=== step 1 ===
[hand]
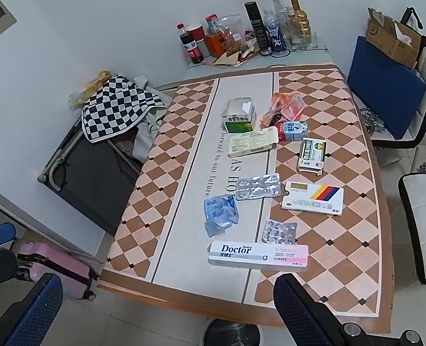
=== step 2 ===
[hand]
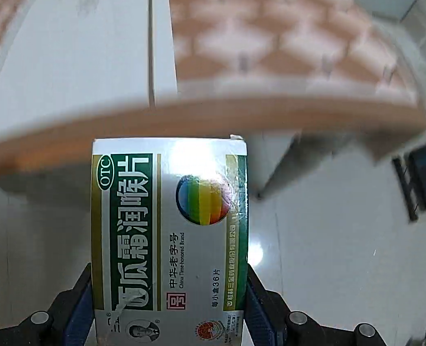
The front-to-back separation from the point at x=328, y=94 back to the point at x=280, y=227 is 0.689 m.
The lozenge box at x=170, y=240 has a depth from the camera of 0.088 m.
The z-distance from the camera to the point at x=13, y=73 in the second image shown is 0.204 m.
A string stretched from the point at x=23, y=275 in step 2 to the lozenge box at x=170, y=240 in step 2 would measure 1.120 m.
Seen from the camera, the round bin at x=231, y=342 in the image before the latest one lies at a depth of 0.908 m.
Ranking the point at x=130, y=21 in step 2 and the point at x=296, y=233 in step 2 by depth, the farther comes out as the point at x=296, y=233 in step 2.
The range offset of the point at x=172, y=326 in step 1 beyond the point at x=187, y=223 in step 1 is 0.488 m.
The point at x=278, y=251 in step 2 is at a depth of 0.842 m.
